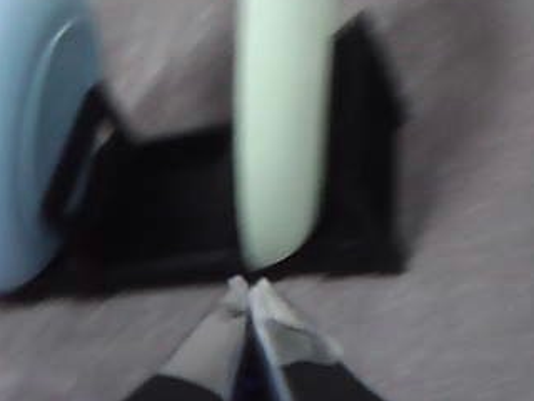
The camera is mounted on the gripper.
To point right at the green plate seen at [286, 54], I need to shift 1.4 cm right and 0.9 cm up.
